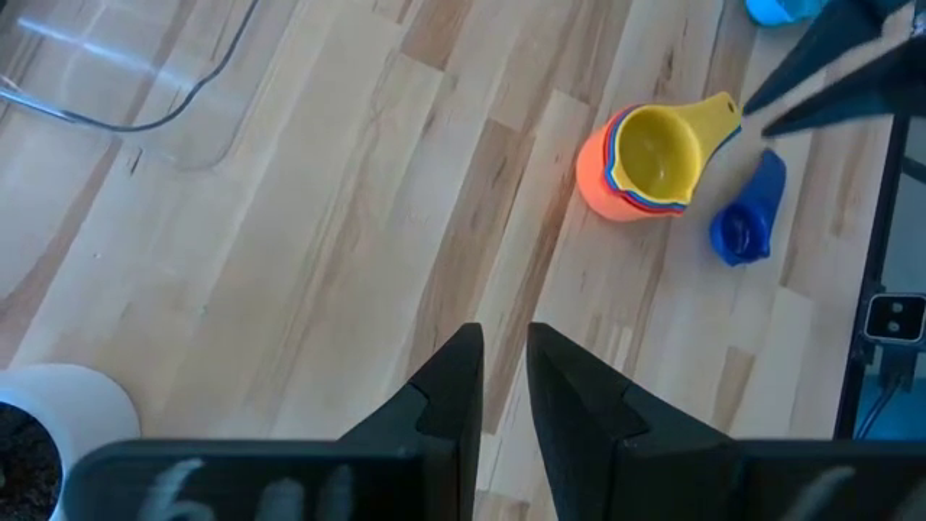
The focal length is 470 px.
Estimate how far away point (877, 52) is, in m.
0.488
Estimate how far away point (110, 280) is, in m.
0.299
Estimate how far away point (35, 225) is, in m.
0.291
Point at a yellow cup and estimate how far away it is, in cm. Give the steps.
Pixel: (644, 157)
Edges: (577, 173), (715, 151)
Apparent size = sqrt((715 - 577)^2 + (173 - 151)^2) = 140 px
Physical size ≈ 10.1 cm
Distance = focal length * physical size / apparent size = 470 * 10.1 / 140 = 33.9 cm
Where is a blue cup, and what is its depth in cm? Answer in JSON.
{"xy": [744, 222], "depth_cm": 41.4}
